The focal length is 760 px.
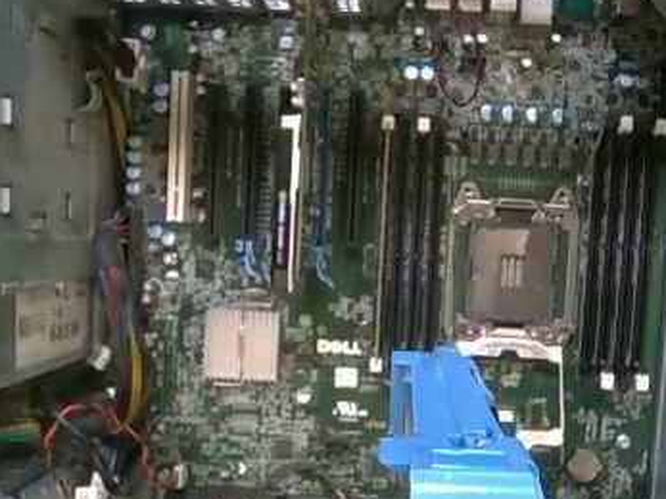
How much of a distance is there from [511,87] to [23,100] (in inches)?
10.26

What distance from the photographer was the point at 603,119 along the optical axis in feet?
1.448

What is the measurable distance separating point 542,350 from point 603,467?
0.270ft

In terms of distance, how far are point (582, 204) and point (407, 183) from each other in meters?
0.104

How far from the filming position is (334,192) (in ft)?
1.496

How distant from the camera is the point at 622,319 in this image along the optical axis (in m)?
0.441

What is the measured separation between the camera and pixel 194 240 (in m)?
0.465

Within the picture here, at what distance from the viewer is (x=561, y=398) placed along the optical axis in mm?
420

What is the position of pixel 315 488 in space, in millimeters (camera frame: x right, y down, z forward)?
(-10, 148, 463)

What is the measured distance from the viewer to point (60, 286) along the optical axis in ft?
1.332

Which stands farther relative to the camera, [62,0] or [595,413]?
[595,413]

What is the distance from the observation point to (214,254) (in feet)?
1.522

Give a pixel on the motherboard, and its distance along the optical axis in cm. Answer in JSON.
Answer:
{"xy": [357, 277], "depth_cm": 45.7}

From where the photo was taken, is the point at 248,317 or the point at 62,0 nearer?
the point at 62,0

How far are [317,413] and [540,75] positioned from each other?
241 millimetres

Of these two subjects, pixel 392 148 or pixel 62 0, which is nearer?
pixel 62 0

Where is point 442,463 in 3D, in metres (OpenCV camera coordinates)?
(0.019, 0.037, 0.128)

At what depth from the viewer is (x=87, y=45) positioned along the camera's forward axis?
1.402 ft
